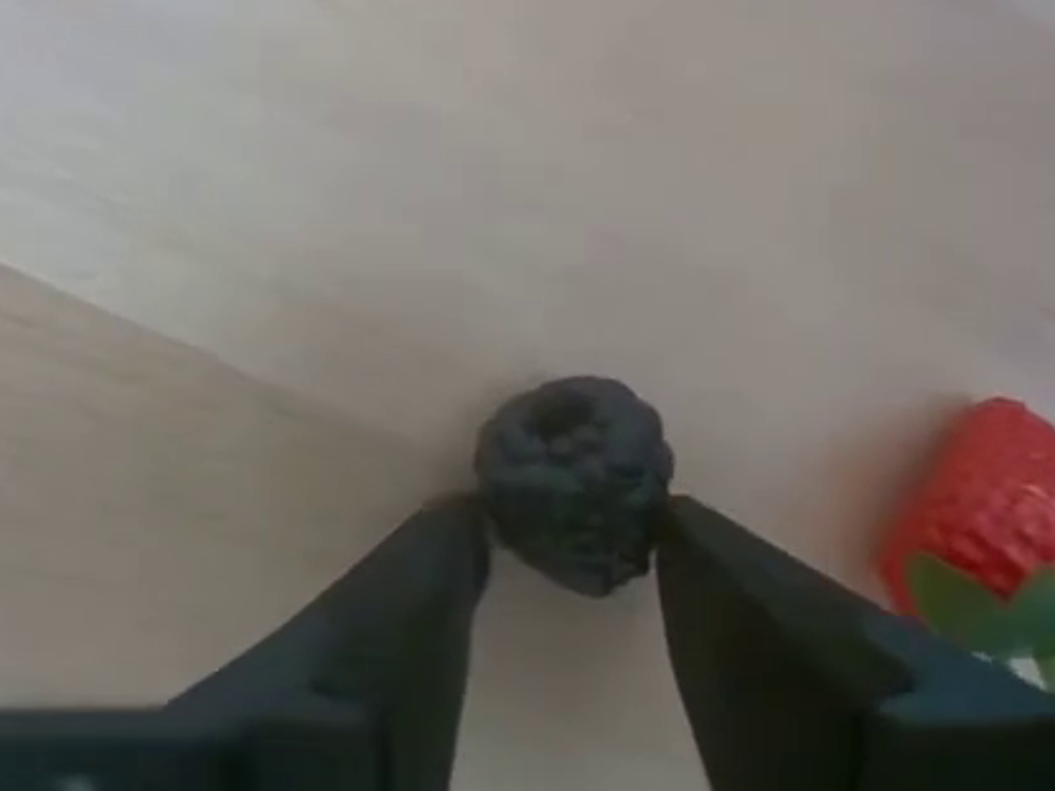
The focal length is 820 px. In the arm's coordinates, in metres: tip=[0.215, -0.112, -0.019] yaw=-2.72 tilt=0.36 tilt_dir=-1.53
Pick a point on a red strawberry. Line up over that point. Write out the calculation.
Red strawberry: pixel (1025, 522)
Spot straight below the gripper: (579, 531)
Gap right in the picture ≈ 0.048 m
Gap up in the picture ≈ 0.004 m
Picture right, in the arm's axes = (cos(yaw), sin(yaw)) = (cos(-2.72), sin(-2.72)) = (-0.912, -0.409)
Picture up, in the arm's axes = (-sin(yaw), cos(yaw)) = (0.409, -0.912)
Move = gap right × picture right + gap up × picture up = 0.048 × (-0.912, -0.409) + 0.004 × (0.409, -0.912) = (-0.042, -0.023) m
Target = tip + move = (0.215, -0.112) + (-0.042, -0.023) = (0.173, -0.135) m
Distance to move = √((-0.042)² + (-0.023)²) = 0.048 m
Lined up before the move (within 0.02 m)? 0.048 ≥ 0.02, so no
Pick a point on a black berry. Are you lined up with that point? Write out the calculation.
Black berry: pixel (575, 479)
Spot straight below the gripper: (579, 531)
Gap right in the picture ≈ -0.004 m
Gap up in the picture ≈ 0.010 m
Picture right, in the arm's axes = (cos(yaw), sin(yaw)) = (cos(-2.72), sin(-2.72)) = (-0.912, -0.409)
Picture up, in the arm's axes = (-sin(yaw), cos(yaw)) = (0.409, -0.912)
Move = gap right × picture right + gap up × picture up = -0.004 × (-0.912, -0.409) + 0.010 × (0.409, -0.912) = (0.008, -0.007) m
Target = tip + move = (0.215, -0.112) + (0.008, -0.007) = (0.223, -0.119) m
Distance to move = √(0.008² + (-0.007)²) = 0.011 m
Lined up (within 0.02 m)? 0.011 < 0.02, so yes
